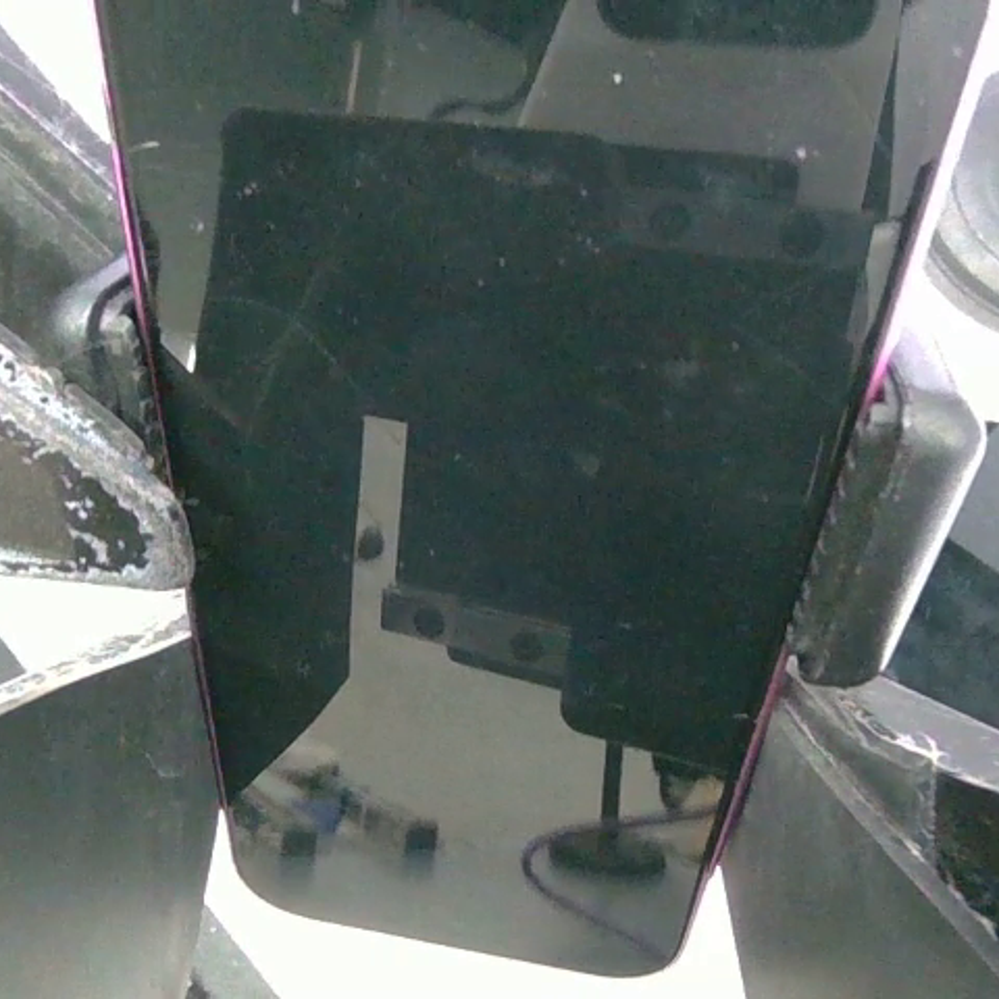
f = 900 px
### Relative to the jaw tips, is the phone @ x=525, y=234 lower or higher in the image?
Higher.

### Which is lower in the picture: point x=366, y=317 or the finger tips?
The finger tips.

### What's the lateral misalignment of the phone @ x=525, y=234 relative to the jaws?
0.6 cm right.

